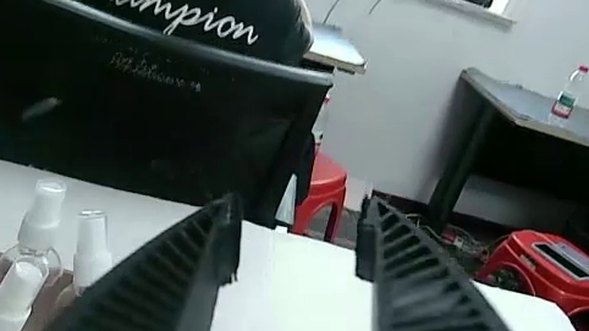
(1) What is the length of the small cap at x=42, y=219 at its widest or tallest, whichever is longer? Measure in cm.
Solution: 4.3
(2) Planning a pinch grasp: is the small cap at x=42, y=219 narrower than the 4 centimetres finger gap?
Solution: yes
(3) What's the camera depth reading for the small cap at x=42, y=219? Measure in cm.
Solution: 33.4
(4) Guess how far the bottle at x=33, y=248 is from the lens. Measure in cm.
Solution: 34.0
